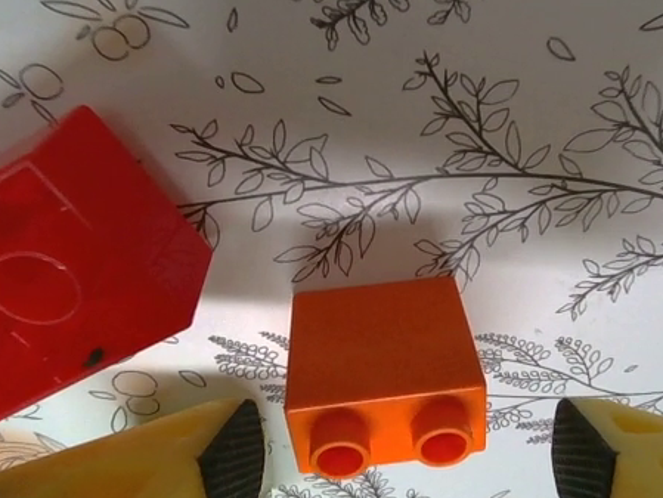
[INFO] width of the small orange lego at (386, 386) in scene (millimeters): 31
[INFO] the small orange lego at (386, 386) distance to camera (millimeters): 90
